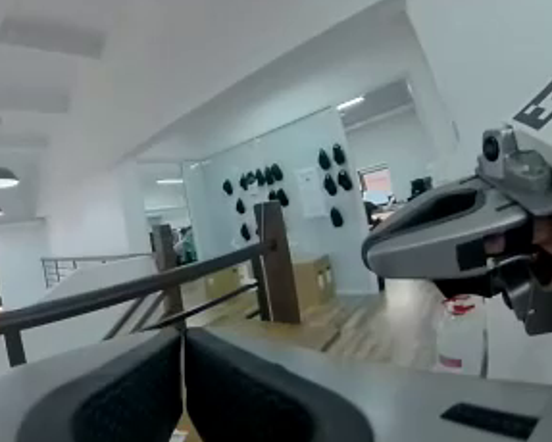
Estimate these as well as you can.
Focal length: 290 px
Need the closer of the spot at (329,216) and the spot at (416,302) to the camera.
=> The spot at (416,302)
Need the closer of the spot at (433,129) and the spot at (266,245) to the camera.
=> The spot at (266,245)
Need the closer of the spot at (268,127) and the spot at (389,175) to the camera.
=> The spot at (268,127)
What distance separates the spot at (402,150) from the camera?
=> 6.65 metres
Find the distance between the spot at (402,150) and the spot at (389,175).
=> 0.64 metres
